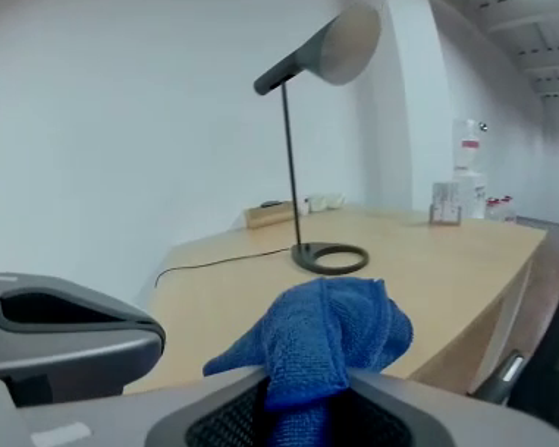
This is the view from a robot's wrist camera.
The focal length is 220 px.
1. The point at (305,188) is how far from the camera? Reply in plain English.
The point at (305,188) sits 1223mm from the camera.
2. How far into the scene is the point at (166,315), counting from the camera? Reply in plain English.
The image puts the point at (166,315) at a depth of 367mm.
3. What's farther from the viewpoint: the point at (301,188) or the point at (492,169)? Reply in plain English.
Checking the point at (301,188) against the point at (492,169), the farther from the camera turns out to be the point at (492,169).
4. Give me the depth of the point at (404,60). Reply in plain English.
Looking through the camera, the point at (404,60) is about 1054mm away.
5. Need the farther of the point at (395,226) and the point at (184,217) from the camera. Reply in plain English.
Of the point at (395,226) and the point at (184,217), the more distant from the viewpoint is the point at (184,217).
